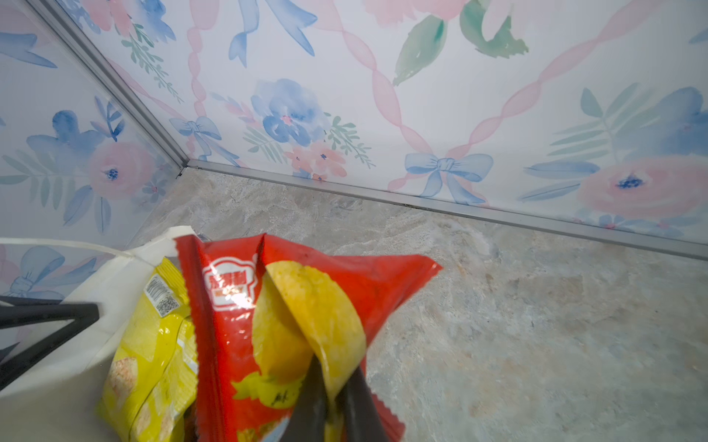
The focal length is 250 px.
The depth of the red-yellow chip packet seen at [222, 363] is 9.2 cm.
In this image, the depth of the point at [53, 151] is roughly 48.0 cm.
Looking at the point at [56, 154] and the point at [339, 372], what sits nearer the lens is the point at [339, 372].
As for the point at [148, 131] and the point at [311, 236], the farther away is the point at [148, 131].
The straight-line distance between the red-yellow chip packet seen at [222, 363] and the point at [95, 125] is 69.2 cm.
